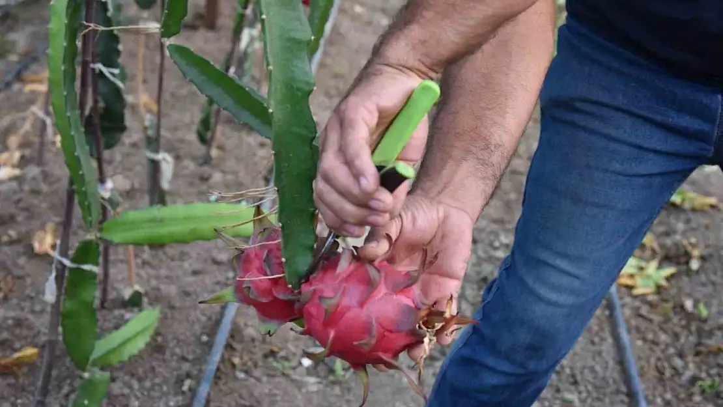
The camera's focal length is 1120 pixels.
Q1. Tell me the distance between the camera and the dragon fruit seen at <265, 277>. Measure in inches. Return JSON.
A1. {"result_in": 33.1}

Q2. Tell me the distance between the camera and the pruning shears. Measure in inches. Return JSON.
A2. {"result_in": 32.0}

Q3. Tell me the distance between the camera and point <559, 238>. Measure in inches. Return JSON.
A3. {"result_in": 43.1}

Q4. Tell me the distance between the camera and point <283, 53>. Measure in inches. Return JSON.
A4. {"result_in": 33.7}

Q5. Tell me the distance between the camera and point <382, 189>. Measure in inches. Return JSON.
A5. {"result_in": 31.9}

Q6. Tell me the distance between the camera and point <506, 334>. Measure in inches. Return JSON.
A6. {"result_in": 44.5}

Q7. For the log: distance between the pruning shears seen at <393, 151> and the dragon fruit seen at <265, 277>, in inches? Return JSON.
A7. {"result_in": 5.4}

